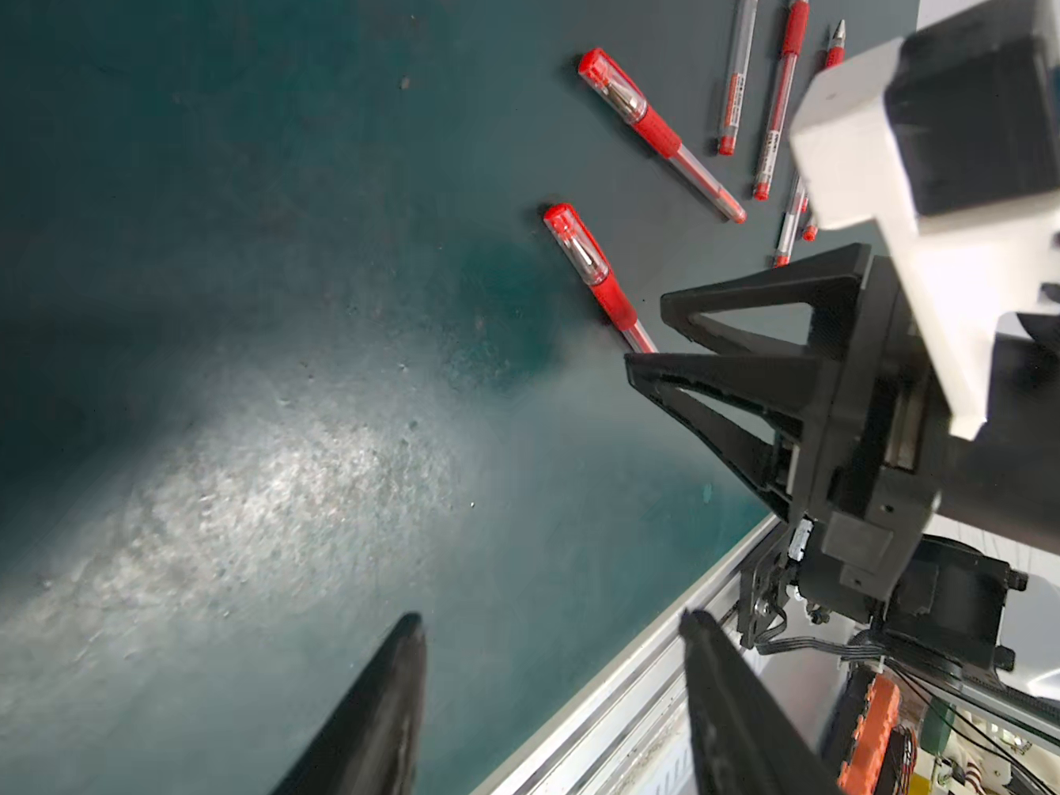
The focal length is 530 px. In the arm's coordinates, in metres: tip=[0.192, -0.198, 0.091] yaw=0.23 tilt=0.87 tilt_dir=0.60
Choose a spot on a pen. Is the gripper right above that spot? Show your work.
Pen: pixel (600, 71)
Where the gripper would land: (336, 500)
Offset right in the image ≈ 0.105 m
Offset up in the image ≈ 0.124 m
Image right, in the arm's axes = (cos(yaw), sin(yaw)) = (cos(0.23), sin(0.23)) = (0.974, 0.228)
Image up, in the arm's axes = (-sin(yaw), cos(yaw)) = (-0.228, 0.974)
Move = offset right × image right + offset up × image up = 0.105 × (0.974, 0.228) + 0.124 × (-0.228, 0.974) = (0.074, 0.145) m
New position = tip + move = (0.192, -0.198) + (0.074, 0.145) = (0.266, -0.053) m
Distance to move = √(0.074² + 0.145²) = 0.163 m
Lined up (within 0.02 m)? 0.163 ≥ 0.02, so no
